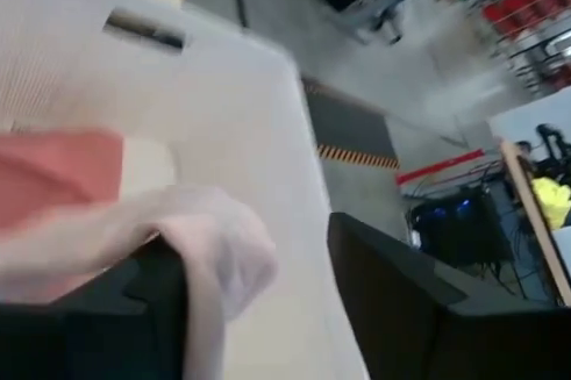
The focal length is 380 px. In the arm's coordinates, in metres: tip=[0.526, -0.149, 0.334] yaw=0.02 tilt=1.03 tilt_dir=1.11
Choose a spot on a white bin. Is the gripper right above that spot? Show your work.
White bin: pixel (30, 66)
Going straight down, the gripper lands at: (17, 329)
Error right in the image ≈ -0.063 m (as if seen from straight overhead; perspective puts the point's pixel right of the landing spot)
Error up in the image ≈ 0.205 m
Image right, in the arm's axes = (cos(yaw), sin(yaw)) = (cos(0.02), sin(0.02)) = (1.000, 0.020)
Image up, in the arm's axes = (-sin(yaw), cos(yaw)) = (-0.020, 1.000)
Move = error right × image right + error up × image up = -0.063 × (1.000, 0.020) + 0.205 × (-0.020, 1.000) = (-0.067, 0.204) m
New position = tip + move = (0.526, -0.149) + (-0.067, 0.204) = (0.459, 0.055) m
Length of the move = √((-0.067)² + 0.204²) = 0.215 m
Lined up (within 0.02 m)? 0.215 ≥ 0.02, so no
